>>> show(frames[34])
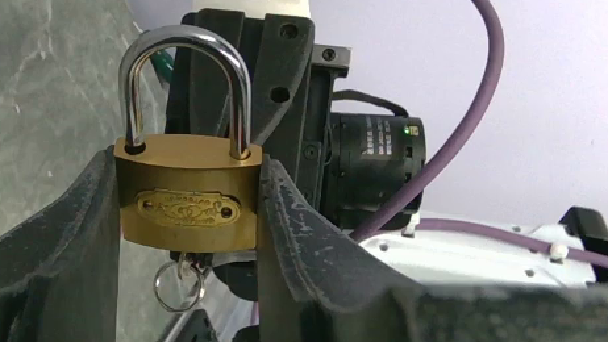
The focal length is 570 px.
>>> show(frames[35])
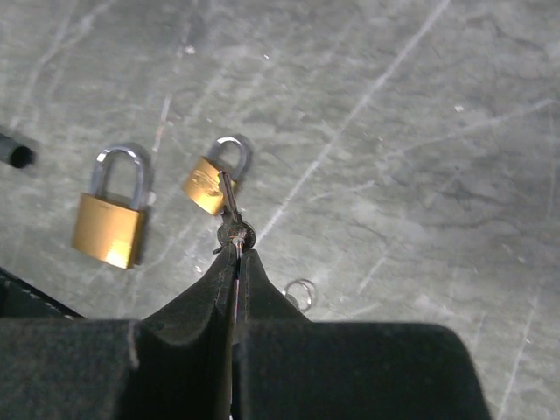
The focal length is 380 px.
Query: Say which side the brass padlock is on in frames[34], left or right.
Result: left
